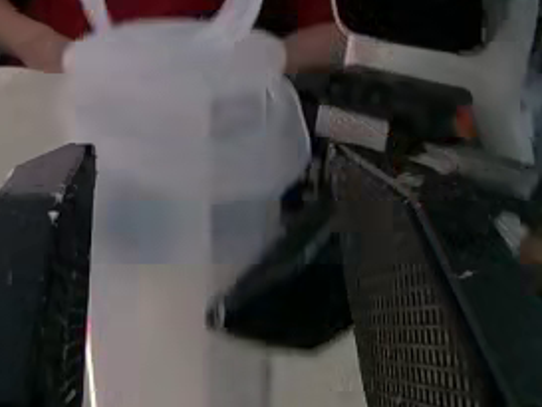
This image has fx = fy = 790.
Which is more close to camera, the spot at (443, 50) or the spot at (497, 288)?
the spot at (497, 288)

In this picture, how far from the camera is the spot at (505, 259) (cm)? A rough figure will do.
8cm

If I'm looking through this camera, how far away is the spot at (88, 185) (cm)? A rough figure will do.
9cm

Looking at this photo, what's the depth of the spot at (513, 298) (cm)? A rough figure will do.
7cm

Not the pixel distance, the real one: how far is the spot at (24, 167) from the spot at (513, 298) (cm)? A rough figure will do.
5cm

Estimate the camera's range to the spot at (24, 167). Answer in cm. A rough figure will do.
9cm

